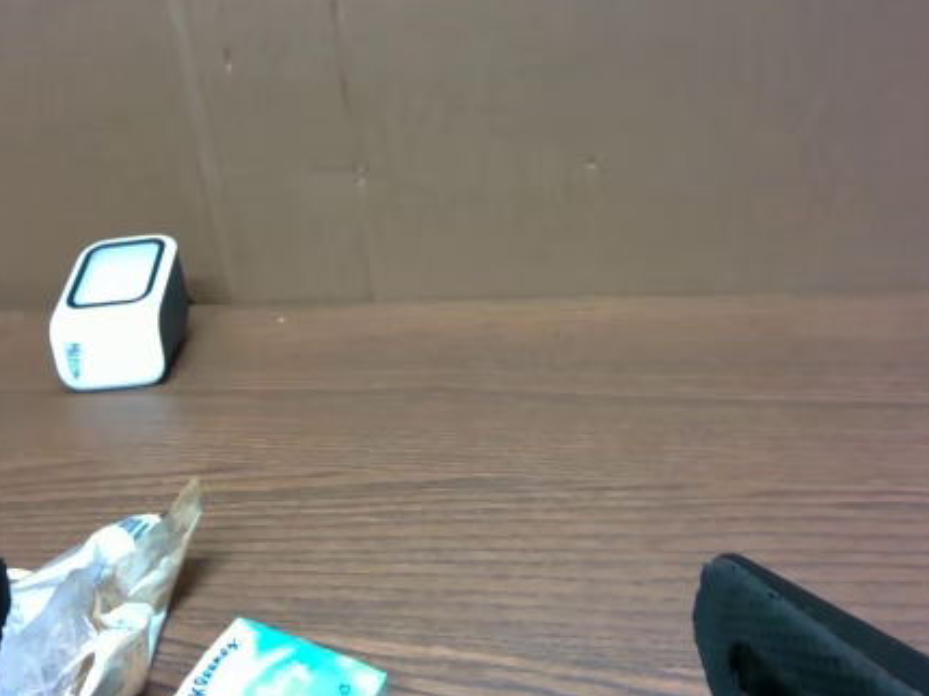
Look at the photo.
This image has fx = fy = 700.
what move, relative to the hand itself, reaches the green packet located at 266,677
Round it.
Move 4 cm left, 16 cm down and 11 cm forward.

